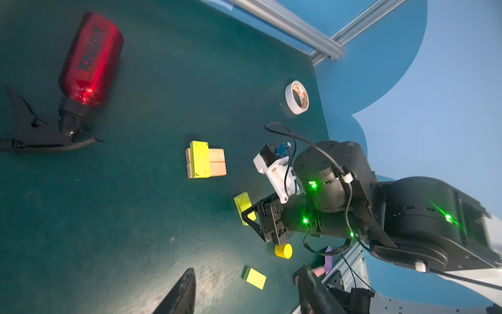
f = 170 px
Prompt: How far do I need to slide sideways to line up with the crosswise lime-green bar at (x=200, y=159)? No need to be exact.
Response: 8 cm left

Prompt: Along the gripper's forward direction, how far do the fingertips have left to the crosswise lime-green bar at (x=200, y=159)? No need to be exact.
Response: 23 cm

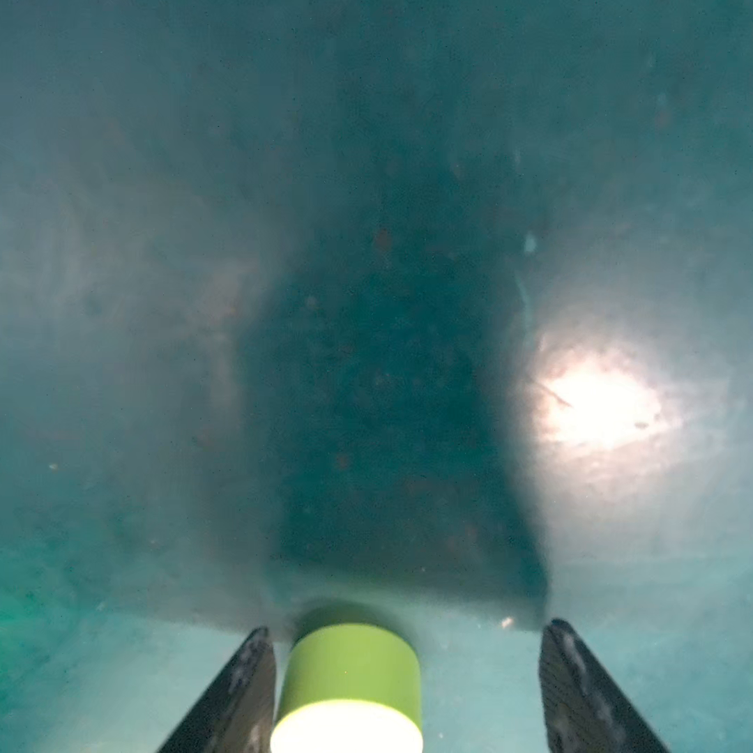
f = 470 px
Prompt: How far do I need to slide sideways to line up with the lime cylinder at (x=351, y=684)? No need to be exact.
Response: 1 cm left

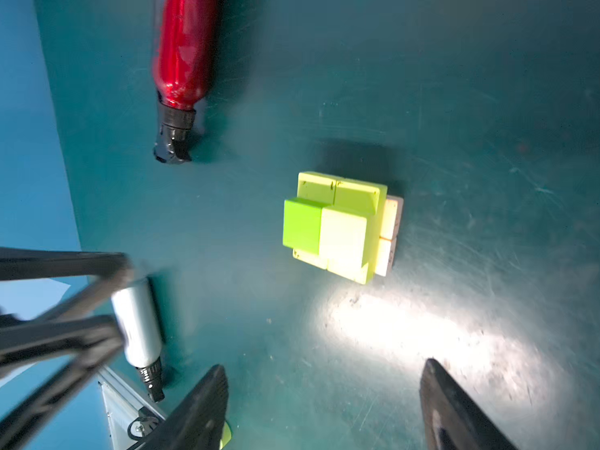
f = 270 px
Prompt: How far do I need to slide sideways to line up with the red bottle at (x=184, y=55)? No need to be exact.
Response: 10 cm left

